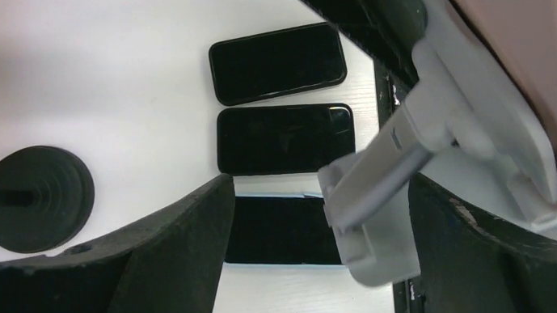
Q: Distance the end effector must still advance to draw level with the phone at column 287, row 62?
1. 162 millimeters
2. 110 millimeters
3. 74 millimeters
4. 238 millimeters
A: 4
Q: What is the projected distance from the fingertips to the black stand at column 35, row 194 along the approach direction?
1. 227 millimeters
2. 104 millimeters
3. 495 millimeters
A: 2
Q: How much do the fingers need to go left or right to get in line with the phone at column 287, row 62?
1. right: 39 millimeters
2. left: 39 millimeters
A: 2
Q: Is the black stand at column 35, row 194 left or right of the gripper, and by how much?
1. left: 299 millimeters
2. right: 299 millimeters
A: 1
